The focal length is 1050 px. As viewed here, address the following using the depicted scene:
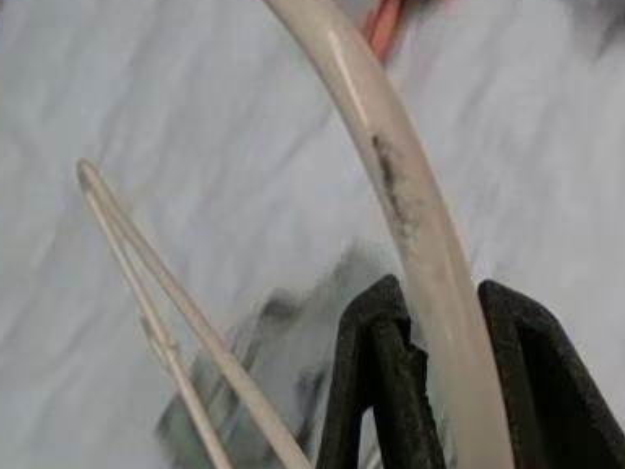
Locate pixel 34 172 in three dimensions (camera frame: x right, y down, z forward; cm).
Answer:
(-24.3, -5.1, 94.0)

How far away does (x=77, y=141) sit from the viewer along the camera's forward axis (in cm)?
94.1

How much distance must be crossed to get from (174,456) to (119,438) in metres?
0.05

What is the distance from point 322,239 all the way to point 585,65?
23.6cm

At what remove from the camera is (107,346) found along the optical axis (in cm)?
83.0

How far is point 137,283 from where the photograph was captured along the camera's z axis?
82.5cm

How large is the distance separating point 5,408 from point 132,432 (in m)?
0.12

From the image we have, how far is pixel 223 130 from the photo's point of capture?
34.97 inches

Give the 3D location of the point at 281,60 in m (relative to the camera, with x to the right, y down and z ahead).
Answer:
(-0.025, -0.142, 0.896)

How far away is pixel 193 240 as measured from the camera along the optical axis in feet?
2.78

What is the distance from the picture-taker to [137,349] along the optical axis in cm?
81.9

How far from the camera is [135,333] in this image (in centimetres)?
82.7

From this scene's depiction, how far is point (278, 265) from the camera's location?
80.7cm

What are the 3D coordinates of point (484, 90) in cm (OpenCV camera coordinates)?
(13.2, -10.9, 81.2)

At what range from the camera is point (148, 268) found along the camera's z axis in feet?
2.72
